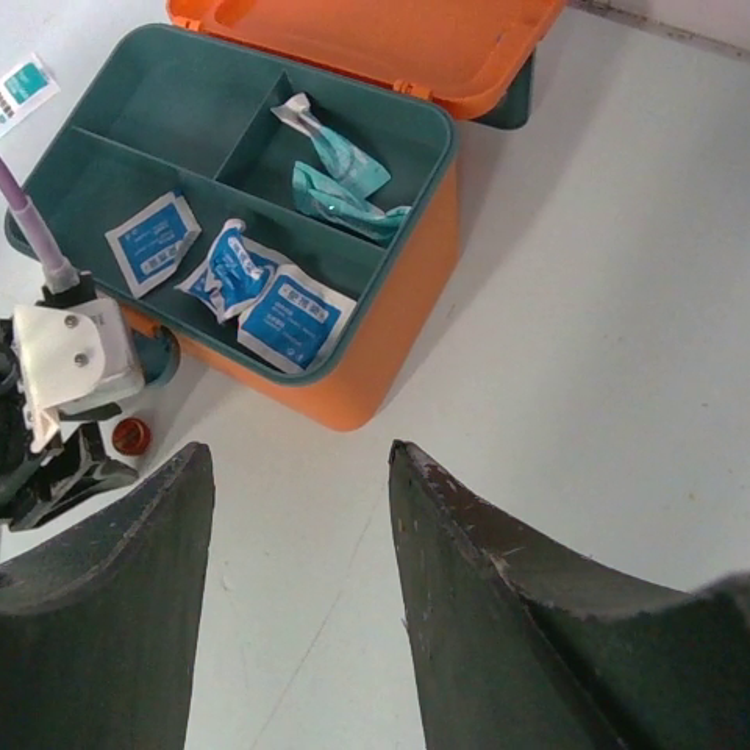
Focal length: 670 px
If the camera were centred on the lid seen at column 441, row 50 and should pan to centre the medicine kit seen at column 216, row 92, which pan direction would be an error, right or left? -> right
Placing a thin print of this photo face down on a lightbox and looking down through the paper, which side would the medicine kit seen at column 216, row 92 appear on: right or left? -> right
